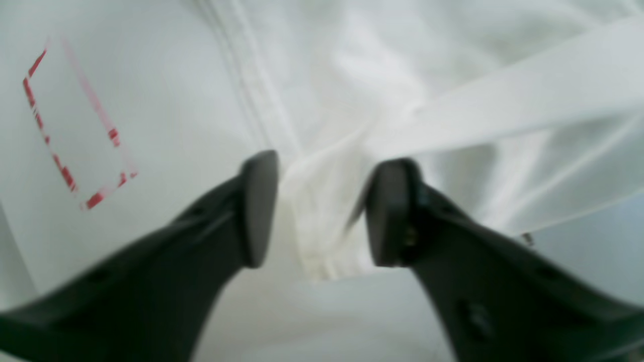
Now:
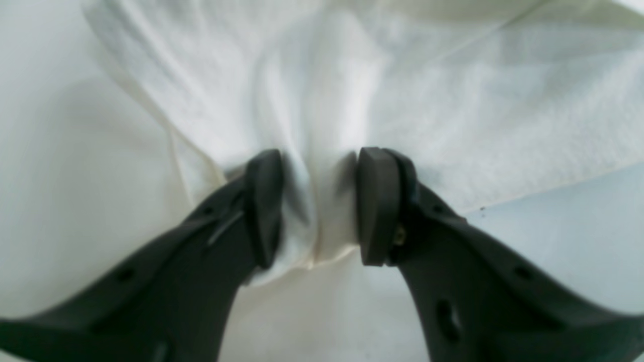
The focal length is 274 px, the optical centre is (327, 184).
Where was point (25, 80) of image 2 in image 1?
[198, 159]
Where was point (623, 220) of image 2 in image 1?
out of view
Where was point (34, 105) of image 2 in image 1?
[206, 175]
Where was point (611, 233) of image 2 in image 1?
out of view
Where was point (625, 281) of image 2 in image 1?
out of view
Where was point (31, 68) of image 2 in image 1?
[200, 151]
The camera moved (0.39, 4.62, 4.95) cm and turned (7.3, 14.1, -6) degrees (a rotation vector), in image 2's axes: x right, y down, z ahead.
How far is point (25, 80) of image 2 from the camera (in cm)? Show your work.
Match in image 1: (198, 159)
Lens distortion: too large to triangulate
Estimated depth ~ 13.5 cm
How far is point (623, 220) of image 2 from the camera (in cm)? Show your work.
Match in image 1: out of view, so can't triangulate
Estimated depth ~ 11.2 cm
